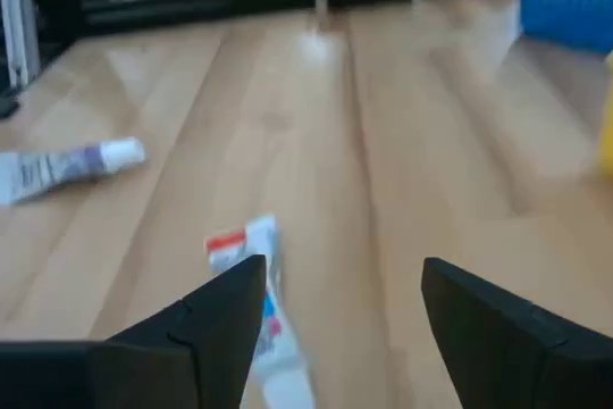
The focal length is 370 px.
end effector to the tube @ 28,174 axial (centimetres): 13.3
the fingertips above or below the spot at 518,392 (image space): above
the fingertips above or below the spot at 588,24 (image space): below
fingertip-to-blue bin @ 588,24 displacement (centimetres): 19.6 to the right, 8.8 up, 21.4 forward
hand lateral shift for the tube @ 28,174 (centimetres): 19.8 to the left
